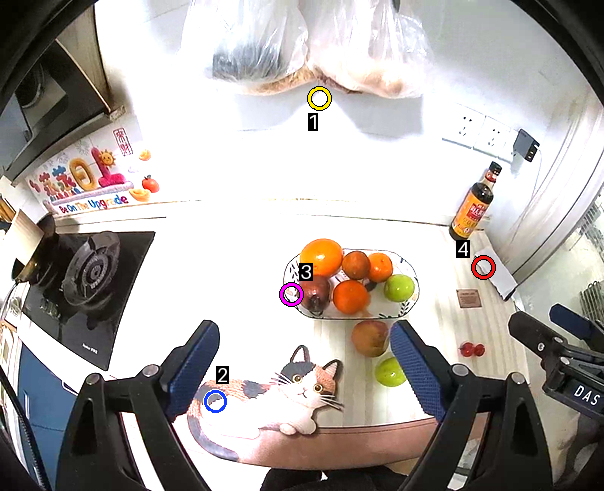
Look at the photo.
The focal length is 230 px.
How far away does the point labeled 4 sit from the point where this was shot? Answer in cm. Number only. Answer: 47
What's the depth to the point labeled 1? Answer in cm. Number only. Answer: 35
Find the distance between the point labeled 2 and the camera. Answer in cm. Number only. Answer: 33
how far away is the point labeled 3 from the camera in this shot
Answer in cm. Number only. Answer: 43
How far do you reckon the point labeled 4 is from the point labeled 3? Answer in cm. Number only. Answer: 49
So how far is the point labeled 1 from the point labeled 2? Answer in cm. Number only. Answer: 57
